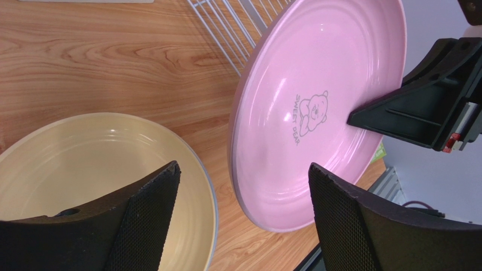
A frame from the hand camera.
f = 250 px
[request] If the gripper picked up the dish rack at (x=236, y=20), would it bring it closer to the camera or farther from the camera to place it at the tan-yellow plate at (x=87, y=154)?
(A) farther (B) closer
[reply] (B)
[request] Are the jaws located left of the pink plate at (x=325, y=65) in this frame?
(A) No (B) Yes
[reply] (B)
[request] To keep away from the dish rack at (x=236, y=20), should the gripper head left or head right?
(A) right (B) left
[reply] (A)
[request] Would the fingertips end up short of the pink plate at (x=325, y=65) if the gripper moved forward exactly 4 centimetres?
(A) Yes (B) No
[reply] (A)
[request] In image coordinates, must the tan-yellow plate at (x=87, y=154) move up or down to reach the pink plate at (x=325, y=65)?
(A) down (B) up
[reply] (B)
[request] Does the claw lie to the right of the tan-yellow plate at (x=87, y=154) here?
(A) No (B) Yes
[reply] (B)
